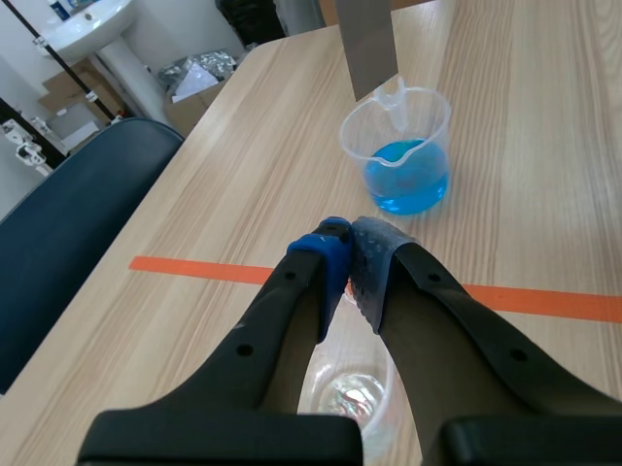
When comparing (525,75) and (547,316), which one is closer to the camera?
(547,316)

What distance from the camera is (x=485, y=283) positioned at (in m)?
0.295

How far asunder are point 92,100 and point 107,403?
171.6cm

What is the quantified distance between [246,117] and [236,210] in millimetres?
212

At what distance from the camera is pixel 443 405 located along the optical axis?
81mm

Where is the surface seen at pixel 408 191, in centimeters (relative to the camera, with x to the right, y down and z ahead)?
(8.2, -4.2, 33.1)

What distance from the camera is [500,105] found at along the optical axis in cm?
41.4

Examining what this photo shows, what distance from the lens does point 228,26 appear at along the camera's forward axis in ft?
7.756

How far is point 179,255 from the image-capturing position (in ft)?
1.489

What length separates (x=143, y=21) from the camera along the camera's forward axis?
2156 mm

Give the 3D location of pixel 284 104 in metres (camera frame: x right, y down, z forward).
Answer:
(-0.047, -0.210, 0.591)

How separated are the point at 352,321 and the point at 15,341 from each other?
442mm

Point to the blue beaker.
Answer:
[398, 150]

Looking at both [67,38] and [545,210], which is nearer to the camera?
[545,210]

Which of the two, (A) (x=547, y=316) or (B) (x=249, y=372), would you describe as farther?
(A) (x=547, y=316)

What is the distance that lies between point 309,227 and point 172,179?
0.916 ft

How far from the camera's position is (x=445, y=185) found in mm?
350

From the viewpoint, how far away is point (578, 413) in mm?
54
